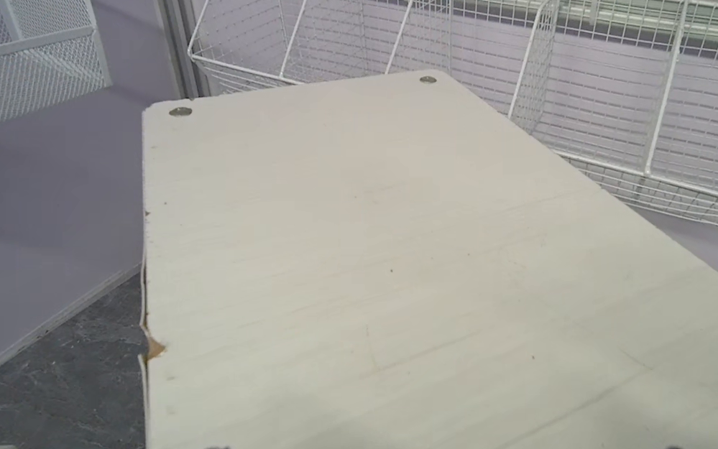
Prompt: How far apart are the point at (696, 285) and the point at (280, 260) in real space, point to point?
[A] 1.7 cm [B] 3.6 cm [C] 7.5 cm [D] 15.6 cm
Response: [D] 15.6 cm

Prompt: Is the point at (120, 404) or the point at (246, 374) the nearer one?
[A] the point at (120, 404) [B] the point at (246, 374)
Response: [B] the point at (246, 374)

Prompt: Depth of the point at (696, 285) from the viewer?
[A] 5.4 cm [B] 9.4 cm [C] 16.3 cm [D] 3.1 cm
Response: [C] 16.3 cm

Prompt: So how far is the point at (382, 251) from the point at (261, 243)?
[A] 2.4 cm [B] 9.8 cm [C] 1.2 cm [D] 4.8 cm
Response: [D] 4.8 cm

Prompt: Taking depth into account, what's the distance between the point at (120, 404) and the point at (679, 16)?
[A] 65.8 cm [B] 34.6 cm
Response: [A] 65.8 cm

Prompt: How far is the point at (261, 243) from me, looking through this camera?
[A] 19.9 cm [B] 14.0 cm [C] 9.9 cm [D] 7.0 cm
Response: [A] 19.9 cm

